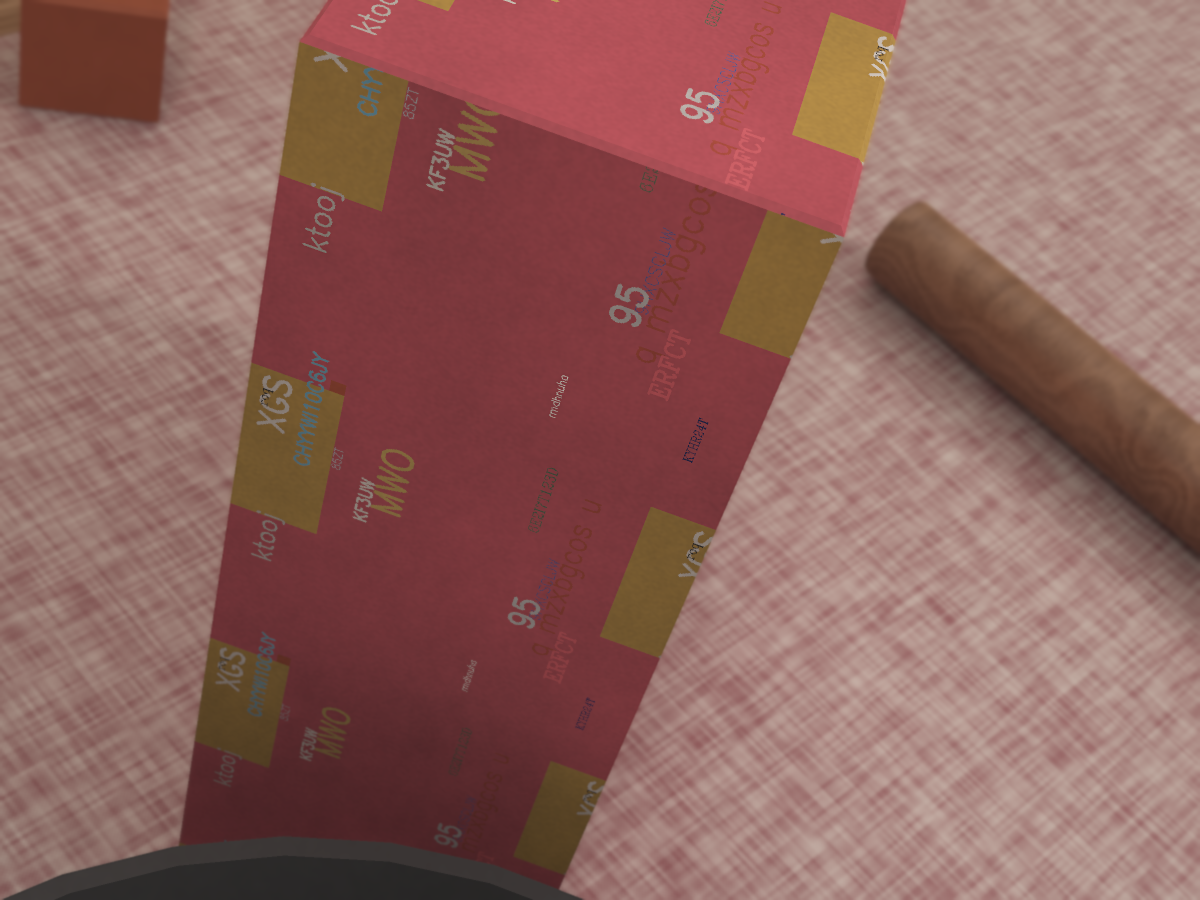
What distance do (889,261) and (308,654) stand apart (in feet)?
0.879

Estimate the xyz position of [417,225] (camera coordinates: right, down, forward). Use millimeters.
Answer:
(-22, -27, 225)

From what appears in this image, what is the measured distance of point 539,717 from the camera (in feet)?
0.928

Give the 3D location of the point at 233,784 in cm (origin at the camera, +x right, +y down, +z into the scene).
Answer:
(-6.1, 5.6, 31.6)

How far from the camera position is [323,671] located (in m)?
0.289

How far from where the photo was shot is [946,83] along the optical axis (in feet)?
1.986

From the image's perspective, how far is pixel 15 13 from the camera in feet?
2.266

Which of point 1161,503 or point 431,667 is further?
point 1161,503

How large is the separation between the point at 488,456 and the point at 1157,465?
273 millimetres

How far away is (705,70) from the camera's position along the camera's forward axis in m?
0.225

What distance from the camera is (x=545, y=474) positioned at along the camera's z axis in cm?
24.8

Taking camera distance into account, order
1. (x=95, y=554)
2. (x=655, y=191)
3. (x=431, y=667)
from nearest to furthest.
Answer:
1. (x=655, y=191)
2. (x=431, y=667)
3. (x=95, y=554)

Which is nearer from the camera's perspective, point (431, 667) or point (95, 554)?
point (431, 667)

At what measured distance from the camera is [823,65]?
23.2 cm

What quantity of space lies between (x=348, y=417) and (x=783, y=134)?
70mm

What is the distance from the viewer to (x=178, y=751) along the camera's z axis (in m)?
0.375

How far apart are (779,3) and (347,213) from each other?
0.200ft

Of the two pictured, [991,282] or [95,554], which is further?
[991,282]

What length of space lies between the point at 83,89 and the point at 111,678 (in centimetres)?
17.8

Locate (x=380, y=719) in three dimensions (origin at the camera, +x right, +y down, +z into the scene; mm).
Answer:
(-34, 42, 293)

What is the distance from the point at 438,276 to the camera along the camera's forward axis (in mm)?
229

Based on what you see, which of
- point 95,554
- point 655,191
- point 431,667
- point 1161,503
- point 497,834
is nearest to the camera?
point 655,191

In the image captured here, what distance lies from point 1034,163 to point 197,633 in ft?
1.039
